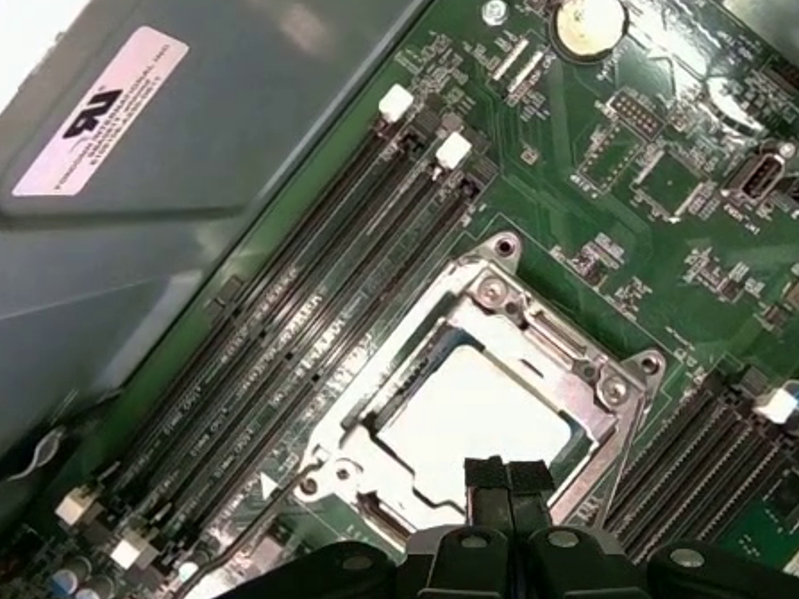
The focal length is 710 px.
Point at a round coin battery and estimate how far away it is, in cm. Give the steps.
Pixel: (588, 22)
Edges: (555, 21), (624, 21)
Apparent size = 624 - 555 = 69 px
Real size ≈ 2.0 cm
Depth = focal length * real size / apparent size = 710 * 2.0 / 69 = 20.6 cm
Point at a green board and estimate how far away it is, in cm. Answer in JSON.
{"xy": [698, 224], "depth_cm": 21.0}
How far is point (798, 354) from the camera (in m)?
0.210
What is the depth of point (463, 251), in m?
0.210
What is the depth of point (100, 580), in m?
0.215
